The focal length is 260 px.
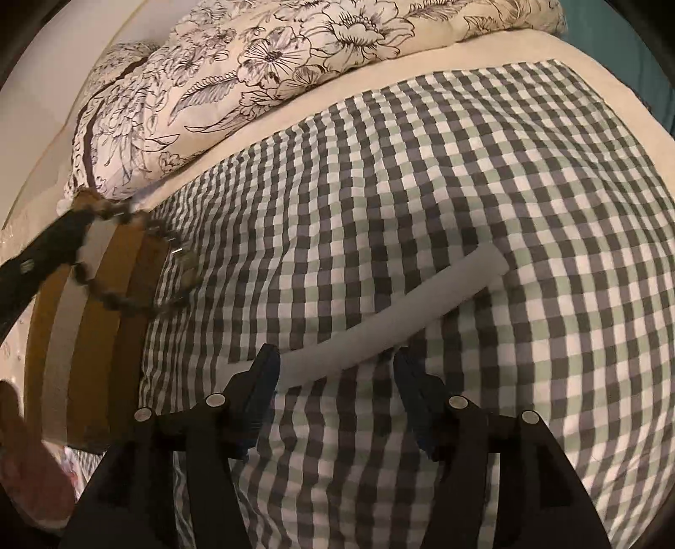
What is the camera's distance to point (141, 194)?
1.464ft

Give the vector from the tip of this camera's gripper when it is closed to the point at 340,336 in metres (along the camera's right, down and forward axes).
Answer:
(0.001, -0.008, 0.012)

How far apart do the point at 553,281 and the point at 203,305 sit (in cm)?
25.2

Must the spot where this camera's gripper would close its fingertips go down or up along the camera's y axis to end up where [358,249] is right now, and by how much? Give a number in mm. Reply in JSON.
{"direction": "up", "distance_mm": 58}

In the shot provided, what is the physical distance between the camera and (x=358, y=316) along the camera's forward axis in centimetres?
14.7

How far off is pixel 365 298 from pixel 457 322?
0.176ft

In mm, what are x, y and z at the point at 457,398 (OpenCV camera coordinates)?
(41, 39, 76)

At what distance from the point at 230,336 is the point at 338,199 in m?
0.13

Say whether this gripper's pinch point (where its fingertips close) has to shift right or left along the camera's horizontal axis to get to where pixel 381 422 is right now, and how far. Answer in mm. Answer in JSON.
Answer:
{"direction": "right", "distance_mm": 21}

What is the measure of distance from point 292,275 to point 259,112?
27.7 centimetres

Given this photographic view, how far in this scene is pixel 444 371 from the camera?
114 millimetres

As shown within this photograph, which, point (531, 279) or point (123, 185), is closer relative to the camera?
point (531, 279)

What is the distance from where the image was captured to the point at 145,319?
0.794 ft

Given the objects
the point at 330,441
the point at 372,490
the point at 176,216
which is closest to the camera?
the point at 372,490

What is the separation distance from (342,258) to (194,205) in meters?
0.24

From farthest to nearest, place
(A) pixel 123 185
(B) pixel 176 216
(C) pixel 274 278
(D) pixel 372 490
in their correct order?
(A) pixel 123 185
(B) pixel 176 216
(C) pixel 274 278
(D) pixel 372 490

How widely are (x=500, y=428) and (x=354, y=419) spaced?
0.257ft

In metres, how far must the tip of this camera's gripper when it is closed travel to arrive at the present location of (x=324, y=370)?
0.02

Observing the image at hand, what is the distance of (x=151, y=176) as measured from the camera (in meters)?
0.35

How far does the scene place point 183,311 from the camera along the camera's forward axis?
0.722 feet

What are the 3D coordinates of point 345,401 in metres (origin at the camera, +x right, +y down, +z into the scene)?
(0.005, 0.063, 0.129)

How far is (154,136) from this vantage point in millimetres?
291

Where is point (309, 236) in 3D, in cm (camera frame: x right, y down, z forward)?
(-2.0, -3.4, 18.3)

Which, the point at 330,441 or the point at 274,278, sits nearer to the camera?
the point at 330,441

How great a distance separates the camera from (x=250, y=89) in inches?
10.12

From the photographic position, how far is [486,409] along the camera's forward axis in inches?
3.84

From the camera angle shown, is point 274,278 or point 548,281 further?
point 274,278
